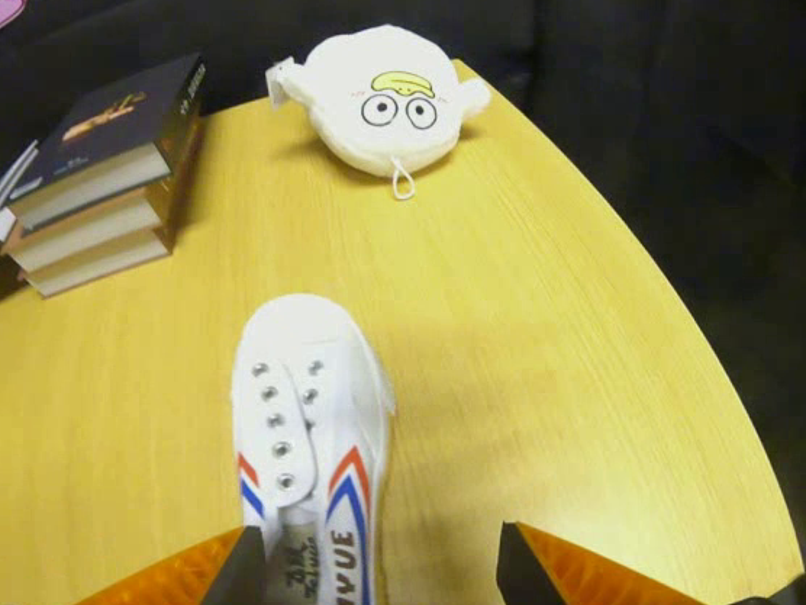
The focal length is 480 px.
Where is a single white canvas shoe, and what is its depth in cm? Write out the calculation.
Pixel: (313, 466)
Edges: (239, 495), (379, 495)
Size in pixels = 379 - 239 = 140 px
Physical size ≈ 6.6 cm
Depth = focal length * physical size / size in pixels = 480 * 6.6 / 140 = 22.6 cm
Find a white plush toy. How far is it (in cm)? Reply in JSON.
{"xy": [383, 103], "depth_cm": 34.3}
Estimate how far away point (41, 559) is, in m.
0.258
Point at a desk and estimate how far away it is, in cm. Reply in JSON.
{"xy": [545, 364], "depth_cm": 28.0}
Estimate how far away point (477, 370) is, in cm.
28.6
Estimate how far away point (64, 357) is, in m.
0.363
